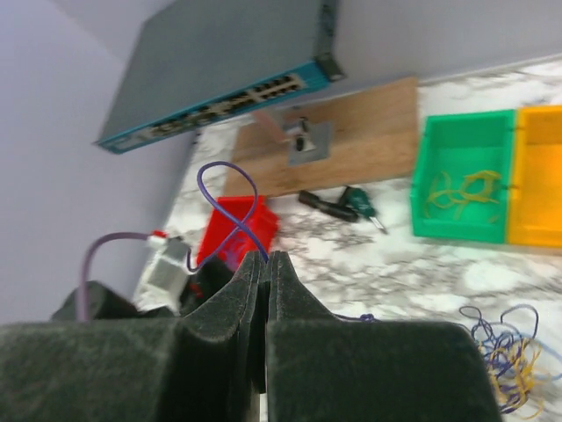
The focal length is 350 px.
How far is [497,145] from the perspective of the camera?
20.67 inches

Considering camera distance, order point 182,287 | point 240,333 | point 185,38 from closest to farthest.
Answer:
1. point 240,333
2. point 182,287
3. point 185,38

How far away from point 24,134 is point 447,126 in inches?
30.77

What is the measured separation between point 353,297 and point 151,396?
1.792ft

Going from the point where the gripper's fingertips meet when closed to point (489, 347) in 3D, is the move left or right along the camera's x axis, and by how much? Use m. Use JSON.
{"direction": "right", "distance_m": 0.266}

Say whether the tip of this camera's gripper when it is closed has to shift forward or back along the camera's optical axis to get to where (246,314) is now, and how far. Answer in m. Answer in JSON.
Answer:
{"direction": "back", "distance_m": 0.069}

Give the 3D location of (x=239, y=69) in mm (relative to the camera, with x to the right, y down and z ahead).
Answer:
(-55, -178, 429)

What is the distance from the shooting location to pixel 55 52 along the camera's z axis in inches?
28.45

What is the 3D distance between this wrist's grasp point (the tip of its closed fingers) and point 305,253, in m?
0.487

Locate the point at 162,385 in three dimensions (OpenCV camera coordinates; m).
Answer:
(-0.011, 0.016, 0.031)

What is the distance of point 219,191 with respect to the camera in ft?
2.718

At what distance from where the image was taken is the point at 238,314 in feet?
0.260

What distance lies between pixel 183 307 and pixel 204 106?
25.7 cm

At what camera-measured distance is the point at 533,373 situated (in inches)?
15.66

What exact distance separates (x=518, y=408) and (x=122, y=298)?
463mm

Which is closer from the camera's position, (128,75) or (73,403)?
(73,403)

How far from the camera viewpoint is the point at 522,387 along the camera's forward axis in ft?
1.300

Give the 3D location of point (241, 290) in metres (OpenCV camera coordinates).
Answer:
(-0.012, 0.022, 0.096)

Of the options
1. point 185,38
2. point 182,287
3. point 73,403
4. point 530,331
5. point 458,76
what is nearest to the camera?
point 73,403

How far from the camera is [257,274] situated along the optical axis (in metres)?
0.110

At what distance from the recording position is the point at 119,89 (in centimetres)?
63.9

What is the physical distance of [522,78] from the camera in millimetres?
565

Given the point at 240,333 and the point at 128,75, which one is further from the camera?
the point at 128,75

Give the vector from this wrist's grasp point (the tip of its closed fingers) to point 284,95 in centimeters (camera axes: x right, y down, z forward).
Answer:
(0.8, -16.0, 26.4)

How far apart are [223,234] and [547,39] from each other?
0.652 meters

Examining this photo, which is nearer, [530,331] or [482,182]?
[530,331]

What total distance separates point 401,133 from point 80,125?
2.251 feet
